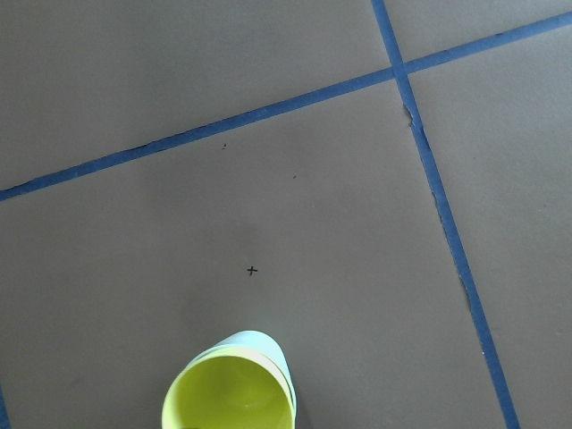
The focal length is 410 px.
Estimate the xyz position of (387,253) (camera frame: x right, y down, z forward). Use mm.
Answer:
(81, 33, 336)

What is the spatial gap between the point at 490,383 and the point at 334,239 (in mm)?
168

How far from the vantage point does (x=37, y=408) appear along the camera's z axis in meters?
0.341

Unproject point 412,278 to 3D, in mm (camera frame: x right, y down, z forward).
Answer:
(101, 53, 334)

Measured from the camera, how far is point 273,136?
13.57 inches

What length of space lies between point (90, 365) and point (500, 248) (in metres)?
0.348

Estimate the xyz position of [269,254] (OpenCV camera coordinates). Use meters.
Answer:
(-0.015, 0.034, 0.340)

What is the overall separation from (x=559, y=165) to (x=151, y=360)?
36.9cm

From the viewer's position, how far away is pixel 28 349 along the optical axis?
1.127 ft

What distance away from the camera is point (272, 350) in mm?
285

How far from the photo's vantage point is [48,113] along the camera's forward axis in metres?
0.354

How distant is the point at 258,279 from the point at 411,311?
12.6 centimetres

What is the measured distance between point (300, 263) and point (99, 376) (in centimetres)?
19.0

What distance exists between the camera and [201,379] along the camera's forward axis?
11.90 inches

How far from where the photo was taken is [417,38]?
34.4cm

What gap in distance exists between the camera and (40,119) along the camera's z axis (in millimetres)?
354

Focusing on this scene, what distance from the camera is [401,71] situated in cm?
34.3

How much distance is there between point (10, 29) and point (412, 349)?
43.7 centimetres
